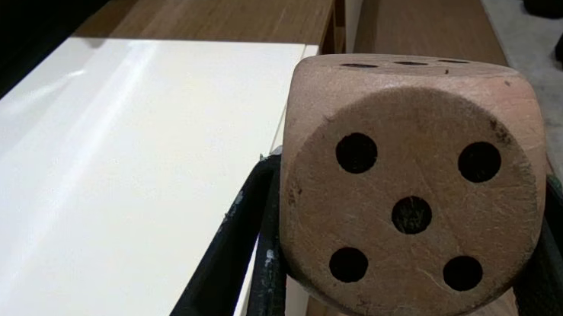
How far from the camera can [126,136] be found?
0.56m

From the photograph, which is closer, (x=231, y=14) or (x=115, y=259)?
(x=115, y=259)

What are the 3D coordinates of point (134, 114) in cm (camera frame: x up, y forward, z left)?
(4.7, 59.4, 16.6)

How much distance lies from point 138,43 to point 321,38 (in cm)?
24.9

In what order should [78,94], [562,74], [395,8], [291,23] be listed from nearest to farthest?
[78,94]
[291,23]
[562,74]
[395,8]

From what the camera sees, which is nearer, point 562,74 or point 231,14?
point 231,14

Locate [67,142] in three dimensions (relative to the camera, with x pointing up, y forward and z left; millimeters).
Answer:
(14, 567, 227)

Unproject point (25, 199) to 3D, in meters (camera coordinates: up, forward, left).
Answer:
(-0.041, 0.506, 0.242)

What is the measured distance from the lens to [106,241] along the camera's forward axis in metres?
0.45

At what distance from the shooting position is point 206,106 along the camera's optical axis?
591 mm

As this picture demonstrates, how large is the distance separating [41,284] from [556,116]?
117.0cm

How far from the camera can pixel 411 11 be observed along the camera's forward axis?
1715mm

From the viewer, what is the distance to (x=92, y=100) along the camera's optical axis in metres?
0.62

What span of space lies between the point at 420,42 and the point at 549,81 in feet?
1.35

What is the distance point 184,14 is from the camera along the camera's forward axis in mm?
778

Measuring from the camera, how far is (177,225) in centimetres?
45.7

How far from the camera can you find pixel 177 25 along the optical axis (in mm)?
753

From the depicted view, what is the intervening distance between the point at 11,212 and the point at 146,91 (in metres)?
0.20

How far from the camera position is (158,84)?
637 millimetres

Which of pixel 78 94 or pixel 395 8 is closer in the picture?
pixel 78 94

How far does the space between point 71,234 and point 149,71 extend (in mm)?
267

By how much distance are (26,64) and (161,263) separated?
0.43 metres

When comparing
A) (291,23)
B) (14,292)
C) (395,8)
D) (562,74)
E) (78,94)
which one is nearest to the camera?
(14,292)
